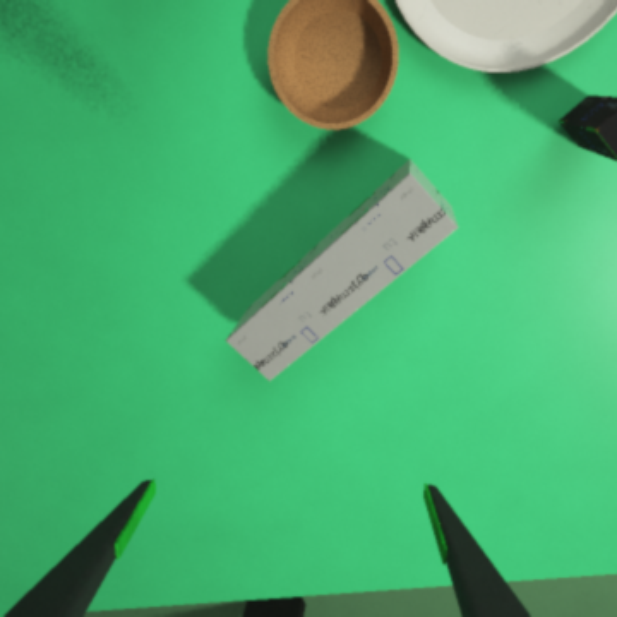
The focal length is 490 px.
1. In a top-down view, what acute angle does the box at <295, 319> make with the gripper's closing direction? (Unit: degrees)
46
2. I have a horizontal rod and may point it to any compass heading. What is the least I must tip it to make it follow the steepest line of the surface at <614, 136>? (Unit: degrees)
1
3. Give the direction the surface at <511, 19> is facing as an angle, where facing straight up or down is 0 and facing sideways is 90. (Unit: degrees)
0
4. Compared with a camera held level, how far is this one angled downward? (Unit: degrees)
63
